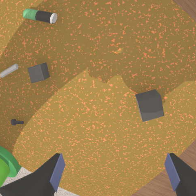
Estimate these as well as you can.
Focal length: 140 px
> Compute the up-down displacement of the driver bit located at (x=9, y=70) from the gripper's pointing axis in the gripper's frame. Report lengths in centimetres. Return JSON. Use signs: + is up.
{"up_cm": 5.6}
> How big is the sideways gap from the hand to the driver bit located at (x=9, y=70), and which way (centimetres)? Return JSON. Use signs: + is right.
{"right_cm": -16.2}
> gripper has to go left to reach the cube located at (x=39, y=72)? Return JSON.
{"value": true}
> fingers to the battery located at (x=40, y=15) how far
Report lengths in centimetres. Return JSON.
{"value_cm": 18.7}
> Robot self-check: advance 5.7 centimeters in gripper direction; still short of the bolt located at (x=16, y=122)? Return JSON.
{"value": true}
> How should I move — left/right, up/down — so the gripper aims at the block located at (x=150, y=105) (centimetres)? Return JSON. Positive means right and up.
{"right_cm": 4.4, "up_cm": 0.7}
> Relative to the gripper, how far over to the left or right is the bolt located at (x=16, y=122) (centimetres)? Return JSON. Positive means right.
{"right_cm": -17.3}
